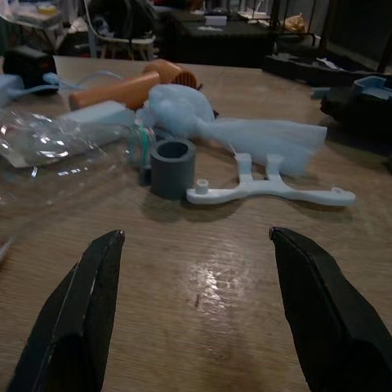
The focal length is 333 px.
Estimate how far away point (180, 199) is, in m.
0.215
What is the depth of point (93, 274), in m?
0.080
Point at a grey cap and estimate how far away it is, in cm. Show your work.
Location: (172, 167)
Edges: (173, 138), (173, 199)
Apparent size = 199 - 138 = 61 px
Actual size ~ 4.0 cm
Distance from the camera = focal length * actual size / apparent size = 333 * 4.0 / 61 = 21.8 cm
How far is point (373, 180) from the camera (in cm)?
23.2
